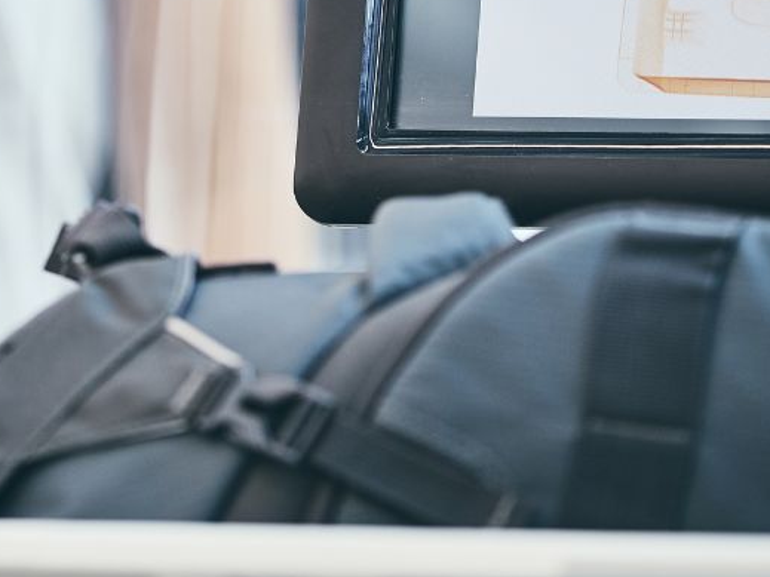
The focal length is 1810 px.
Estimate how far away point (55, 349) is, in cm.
75.5
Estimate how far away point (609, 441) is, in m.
0.652
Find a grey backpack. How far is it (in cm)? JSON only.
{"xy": [533, 386], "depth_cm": 66.6}
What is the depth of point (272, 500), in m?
0.677
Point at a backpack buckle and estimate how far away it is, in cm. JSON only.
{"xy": [263, 413], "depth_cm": 68.1}
